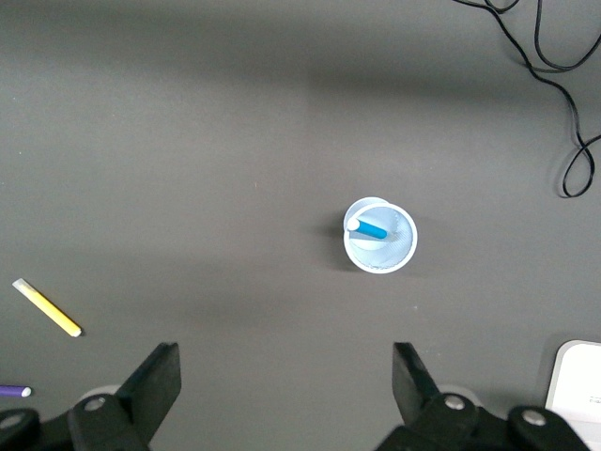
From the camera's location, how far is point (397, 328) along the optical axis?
0.564 meters

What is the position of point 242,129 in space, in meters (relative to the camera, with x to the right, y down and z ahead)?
(-0.089, -0.144, 0.537)

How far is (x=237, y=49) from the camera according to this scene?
52.2cm

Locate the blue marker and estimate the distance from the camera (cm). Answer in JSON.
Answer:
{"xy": [368, 228], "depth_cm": 46.1}

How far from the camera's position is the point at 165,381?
0.137 m

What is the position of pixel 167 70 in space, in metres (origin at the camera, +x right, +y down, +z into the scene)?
(-0.200, -0.230, 0.532)

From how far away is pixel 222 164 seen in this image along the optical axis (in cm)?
54.6

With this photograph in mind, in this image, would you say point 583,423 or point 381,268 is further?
point 583,423

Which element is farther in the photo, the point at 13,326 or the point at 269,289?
the point at 13,326

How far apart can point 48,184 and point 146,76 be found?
9.12 inches

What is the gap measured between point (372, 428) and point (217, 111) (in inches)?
21.97

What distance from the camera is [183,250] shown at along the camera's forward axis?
0.568 metres

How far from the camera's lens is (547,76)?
1.642ft

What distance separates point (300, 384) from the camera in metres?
0.588

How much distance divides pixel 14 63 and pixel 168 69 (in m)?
0.238

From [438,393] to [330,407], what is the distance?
533 millimetres

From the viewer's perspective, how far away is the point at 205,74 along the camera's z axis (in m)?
0.530

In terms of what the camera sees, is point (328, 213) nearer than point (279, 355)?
Yes
